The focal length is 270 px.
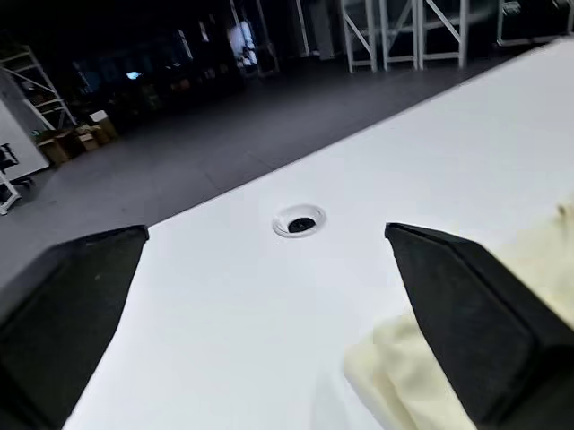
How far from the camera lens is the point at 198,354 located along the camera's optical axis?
0.217 metres

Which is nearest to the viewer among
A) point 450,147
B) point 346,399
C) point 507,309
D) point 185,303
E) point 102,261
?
point 507,309

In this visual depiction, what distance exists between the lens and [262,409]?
0.572 feet

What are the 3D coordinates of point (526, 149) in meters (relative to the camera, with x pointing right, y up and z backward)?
(0.291, 0.092, -0.326)

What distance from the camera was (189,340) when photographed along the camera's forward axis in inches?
9.05

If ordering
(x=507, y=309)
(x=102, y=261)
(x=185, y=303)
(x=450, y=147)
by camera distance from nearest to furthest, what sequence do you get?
(x=507, y=309)
(x=102, y=261)
(x=185, y=303)
(x=450, y=147)

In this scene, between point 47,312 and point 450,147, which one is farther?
point 450,147

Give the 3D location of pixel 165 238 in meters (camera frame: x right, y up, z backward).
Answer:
(-0.161, -0.018, -0.366)

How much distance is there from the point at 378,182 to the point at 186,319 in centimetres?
27.5

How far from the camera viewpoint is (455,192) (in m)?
0.299

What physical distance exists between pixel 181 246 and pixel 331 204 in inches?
7.71

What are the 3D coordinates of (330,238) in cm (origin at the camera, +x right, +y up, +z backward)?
(4.9, -1.4, -28.9)

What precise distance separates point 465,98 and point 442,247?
1.831ft

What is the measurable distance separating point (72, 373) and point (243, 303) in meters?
0.191

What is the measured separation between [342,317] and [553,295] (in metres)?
0.144

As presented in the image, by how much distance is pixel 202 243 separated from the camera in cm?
34.0

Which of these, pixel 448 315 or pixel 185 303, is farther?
pixel 185 303

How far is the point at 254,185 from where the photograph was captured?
1.387 ft

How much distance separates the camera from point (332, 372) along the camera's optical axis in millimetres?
181

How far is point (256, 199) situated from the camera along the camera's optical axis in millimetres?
389

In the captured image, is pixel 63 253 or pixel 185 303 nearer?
pixel 63 253

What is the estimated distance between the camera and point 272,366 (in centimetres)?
19.5

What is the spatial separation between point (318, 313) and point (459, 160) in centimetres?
27.6
